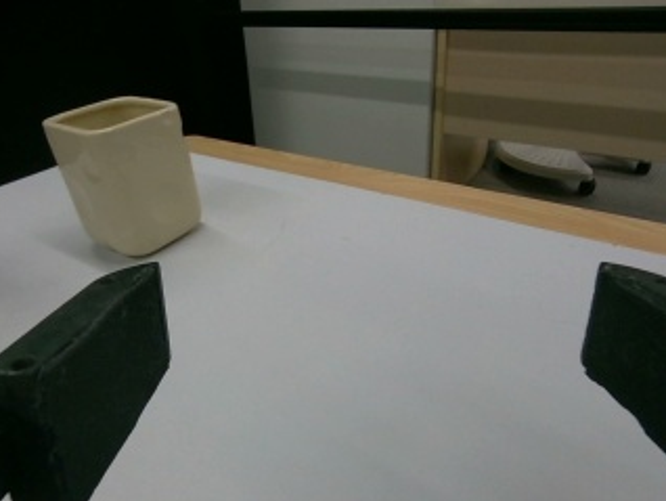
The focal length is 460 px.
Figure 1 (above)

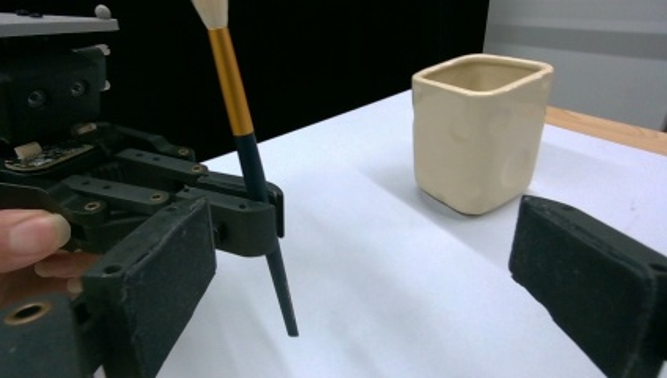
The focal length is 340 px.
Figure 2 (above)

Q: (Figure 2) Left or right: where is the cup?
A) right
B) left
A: A
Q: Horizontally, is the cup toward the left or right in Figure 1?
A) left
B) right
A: A
